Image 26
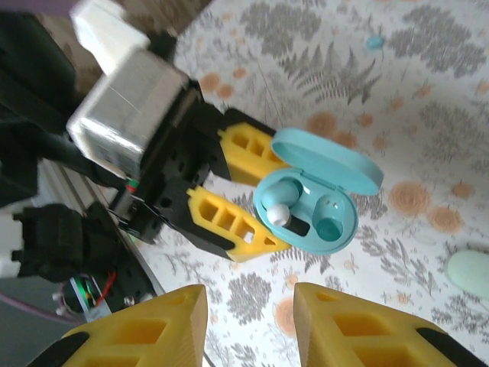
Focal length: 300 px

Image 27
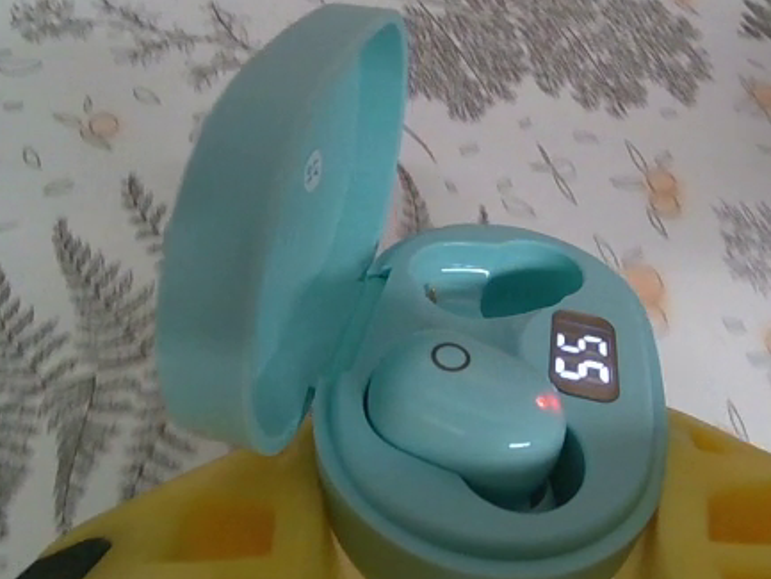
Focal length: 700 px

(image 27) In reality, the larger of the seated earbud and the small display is the seated earbud.
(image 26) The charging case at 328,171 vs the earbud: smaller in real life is the earbud.
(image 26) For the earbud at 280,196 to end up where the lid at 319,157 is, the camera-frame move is 1.6 cm to the right, 2.0 cm up and 2.2 cm back.
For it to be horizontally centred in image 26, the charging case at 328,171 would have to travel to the left.
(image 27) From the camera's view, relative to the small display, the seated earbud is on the left.
